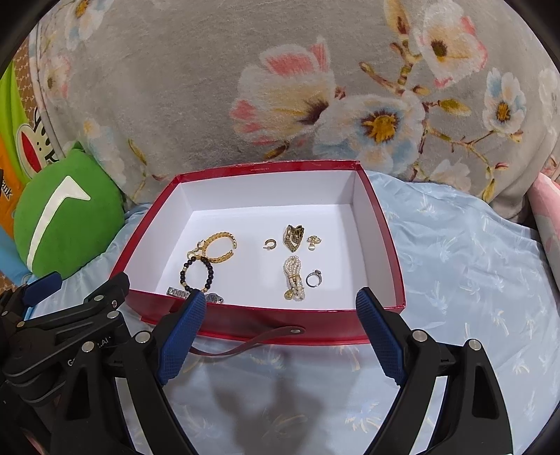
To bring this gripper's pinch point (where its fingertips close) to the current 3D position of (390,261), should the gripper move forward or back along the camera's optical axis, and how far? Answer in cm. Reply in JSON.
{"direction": "forward", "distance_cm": 6.9}

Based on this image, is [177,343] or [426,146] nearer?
[177,343]

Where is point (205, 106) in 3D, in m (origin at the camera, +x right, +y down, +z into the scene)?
(-0.131, -0.220, 0.309)

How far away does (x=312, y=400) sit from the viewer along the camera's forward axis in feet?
0.57

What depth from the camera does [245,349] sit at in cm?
22.0

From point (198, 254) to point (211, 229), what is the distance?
0.06 m

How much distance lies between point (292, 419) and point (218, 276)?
0.22 meters

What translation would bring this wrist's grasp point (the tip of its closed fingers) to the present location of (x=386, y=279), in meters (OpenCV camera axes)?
(0.109, 0.010, 0.075)

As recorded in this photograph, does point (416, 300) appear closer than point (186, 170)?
Yes

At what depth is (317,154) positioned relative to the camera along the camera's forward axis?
1.271 feet

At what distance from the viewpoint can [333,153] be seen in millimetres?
382

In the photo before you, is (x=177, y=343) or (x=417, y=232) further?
(x=417, y=232)

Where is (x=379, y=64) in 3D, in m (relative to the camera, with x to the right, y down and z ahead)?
(0.150, -0.262, 0.230)

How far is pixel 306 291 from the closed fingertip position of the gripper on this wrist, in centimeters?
15.4

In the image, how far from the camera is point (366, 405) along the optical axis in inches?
6.34

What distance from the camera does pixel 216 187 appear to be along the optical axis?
0.38 m

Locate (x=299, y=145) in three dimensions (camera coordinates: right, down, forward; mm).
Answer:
(33, -164, 370)

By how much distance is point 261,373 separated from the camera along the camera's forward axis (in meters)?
0.20

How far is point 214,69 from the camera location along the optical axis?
254mm

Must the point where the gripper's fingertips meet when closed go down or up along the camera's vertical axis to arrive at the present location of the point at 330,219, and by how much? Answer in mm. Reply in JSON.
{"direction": "up", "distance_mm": 63}

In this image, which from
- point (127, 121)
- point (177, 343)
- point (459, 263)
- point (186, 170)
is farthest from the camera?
point (186, 170)

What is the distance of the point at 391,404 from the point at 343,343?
96 mm

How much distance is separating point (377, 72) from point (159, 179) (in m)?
0.47

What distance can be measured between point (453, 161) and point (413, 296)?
31.9 cm

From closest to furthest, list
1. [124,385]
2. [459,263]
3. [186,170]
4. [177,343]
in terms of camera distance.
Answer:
[177,343]
[124,385]
[459,263]
[186,170]

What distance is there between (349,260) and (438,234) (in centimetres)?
17.9

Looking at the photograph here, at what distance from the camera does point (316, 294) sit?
271 mm
